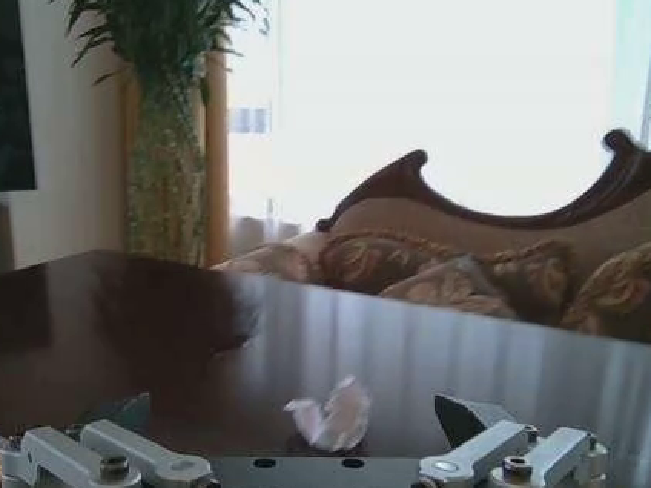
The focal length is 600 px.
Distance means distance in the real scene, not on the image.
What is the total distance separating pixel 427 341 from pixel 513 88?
6.320 ft

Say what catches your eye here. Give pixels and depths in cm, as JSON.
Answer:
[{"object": "paper scrap", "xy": [333, 413], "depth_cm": 42.6}, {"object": "tabletop", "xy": [88, 341], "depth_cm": 59.5}]

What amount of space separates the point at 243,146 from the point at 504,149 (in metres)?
1.196

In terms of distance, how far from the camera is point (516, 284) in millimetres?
1627

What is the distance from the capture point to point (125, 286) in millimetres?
777

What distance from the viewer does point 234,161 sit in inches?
115.50

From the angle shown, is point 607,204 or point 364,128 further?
point 364,128

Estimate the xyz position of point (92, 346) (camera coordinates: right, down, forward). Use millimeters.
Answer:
(-234, 103, 582)

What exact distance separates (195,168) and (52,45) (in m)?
0.975

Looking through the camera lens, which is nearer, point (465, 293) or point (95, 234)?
point (465, 293)

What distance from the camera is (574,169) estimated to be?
2.295 metres

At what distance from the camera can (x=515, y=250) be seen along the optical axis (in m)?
1.702

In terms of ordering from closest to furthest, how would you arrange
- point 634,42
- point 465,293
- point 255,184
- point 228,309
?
point 228,309 → point 465,293 → point 634,42 → point 255,184

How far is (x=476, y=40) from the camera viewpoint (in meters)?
2.355

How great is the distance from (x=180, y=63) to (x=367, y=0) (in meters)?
0.856

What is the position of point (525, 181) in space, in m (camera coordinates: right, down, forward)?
(0.754, -0.234, 2.375)

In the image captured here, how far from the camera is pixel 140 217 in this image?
2273 millimetres

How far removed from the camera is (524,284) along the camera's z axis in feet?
5.323
